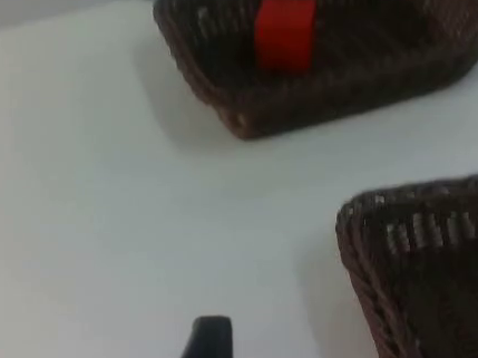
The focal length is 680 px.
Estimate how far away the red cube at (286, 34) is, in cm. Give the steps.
Real size: about 5.0 cm
Endpoints: (256, 33), (312, 35)
Size in the image = sqrt((312 - 256)^2 + (35 - 33)^2) = 56 px
Depth = focal length * real size / size in the image = 680 * 5.0 / 56 = 60.7 cm
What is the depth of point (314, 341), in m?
0.457
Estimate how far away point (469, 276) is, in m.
0.476
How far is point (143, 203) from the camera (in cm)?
55.6
